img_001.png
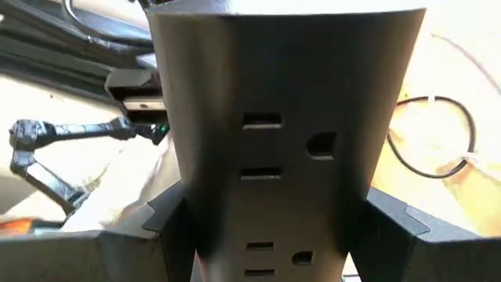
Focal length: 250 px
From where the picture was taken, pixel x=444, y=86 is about 26.6 cm away.
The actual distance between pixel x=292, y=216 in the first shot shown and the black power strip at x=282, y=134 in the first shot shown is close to 2.6 cm.
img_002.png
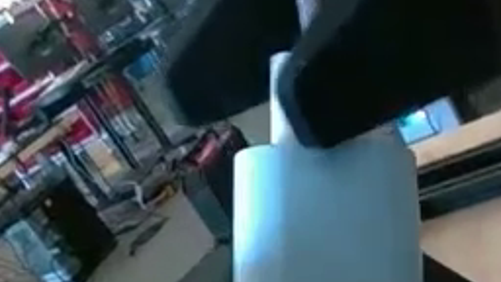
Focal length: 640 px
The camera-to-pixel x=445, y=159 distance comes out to 61.9 cm.
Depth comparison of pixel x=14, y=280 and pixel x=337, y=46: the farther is pixel x=14, y=280.
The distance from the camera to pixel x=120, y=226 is 408.2 cm.
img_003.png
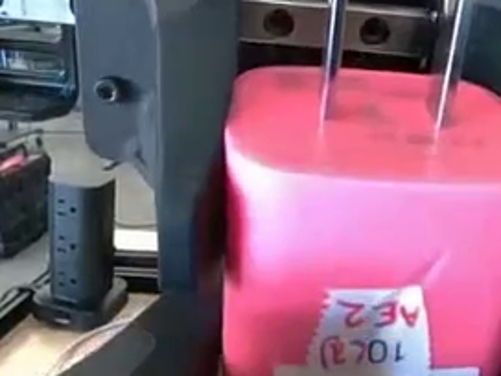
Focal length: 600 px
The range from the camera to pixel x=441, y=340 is 6.5 cm.
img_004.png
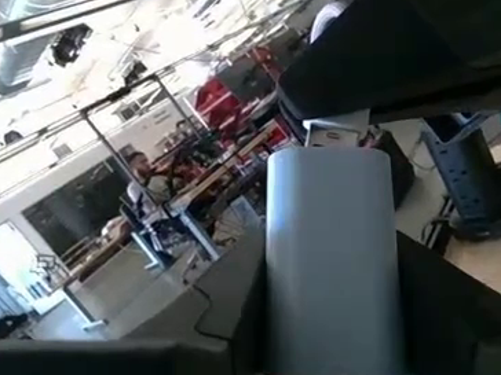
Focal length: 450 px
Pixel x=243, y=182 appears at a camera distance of 378.7 cm.
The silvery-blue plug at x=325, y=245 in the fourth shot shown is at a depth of 8.4 cm.
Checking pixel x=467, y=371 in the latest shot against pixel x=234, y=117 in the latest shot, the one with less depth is pixel x=467, y=371 in the latest shot.
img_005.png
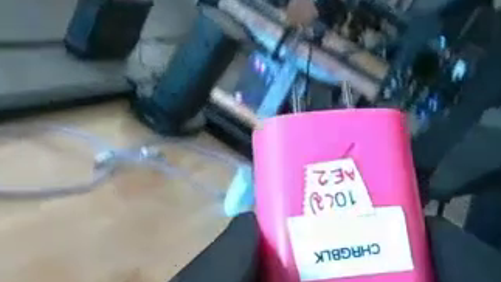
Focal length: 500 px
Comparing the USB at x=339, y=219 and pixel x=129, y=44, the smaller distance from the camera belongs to the USB at x=339, y=219.
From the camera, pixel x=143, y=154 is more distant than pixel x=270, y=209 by 45.2 cm.
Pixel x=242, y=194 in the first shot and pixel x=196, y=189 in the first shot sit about 1.4 cm from each other.
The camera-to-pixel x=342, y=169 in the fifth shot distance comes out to 9.5 cm.
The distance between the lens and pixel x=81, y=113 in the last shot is 56.4 cm.
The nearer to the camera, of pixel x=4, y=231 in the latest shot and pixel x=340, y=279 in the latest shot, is pixel x=340, y=279 in the latest shot.
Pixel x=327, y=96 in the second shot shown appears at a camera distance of 8.2 cm.
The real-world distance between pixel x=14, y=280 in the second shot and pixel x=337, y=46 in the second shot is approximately 416.0 cm.
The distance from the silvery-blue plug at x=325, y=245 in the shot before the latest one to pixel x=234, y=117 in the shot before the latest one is 428.7 cm.
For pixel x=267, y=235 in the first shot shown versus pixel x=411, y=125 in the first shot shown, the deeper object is pixel x=411, y=125 in the first shot shown.
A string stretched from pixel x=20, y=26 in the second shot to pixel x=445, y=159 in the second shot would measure 422.6 cm.
